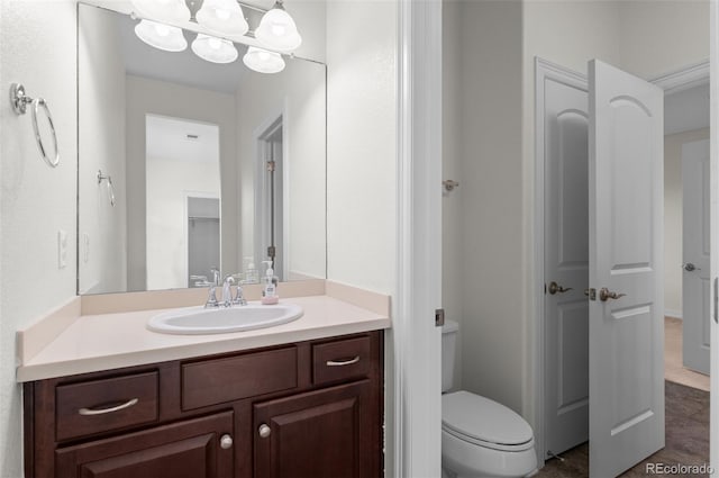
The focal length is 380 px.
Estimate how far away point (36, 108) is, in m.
0.82
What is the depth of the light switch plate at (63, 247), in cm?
113.8
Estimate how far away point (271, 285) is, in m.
1.58
